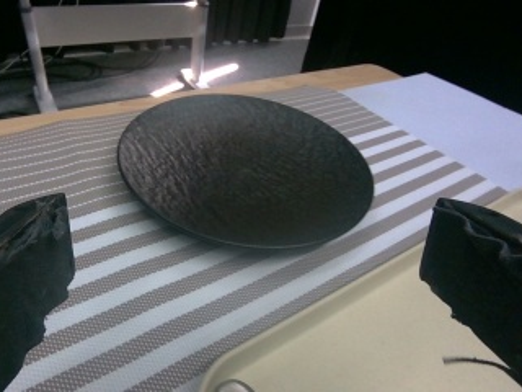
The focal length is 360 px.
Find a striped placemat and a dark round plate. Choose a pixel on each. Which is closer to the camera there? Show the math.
Striped placemat: at (176, 296), depth ≈ 21.1 cm
Dark round plate: at (240, 169), depth ≈ 30.2 cm
Compare the depths: 21.1 < 30.2
Answer: striped placemat
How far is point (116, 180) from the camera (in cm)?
28.6
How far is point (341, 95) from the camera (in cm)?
46.5
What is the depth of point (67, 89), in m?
1.73
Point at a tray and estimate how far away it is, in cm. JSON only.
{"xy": [367, 342], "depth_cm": 20.0}
